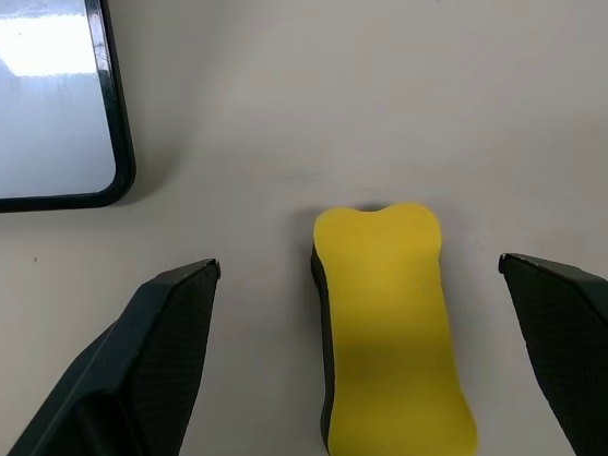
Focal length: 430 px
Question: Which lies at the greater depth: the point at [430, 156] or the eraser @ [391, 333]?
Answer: the point at [430, 156]

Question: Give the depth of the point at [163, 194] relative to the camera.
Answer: 0.135 m

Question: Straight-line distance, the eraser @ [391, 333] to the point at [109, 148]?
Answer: 0.094 m

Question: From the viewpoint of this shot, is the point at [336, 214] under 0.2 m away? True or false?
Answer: true

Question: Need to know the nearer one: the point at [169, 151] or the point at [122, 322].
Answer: the point at [122, 322]

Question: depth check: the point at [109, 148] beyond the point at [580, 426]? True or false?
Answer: true

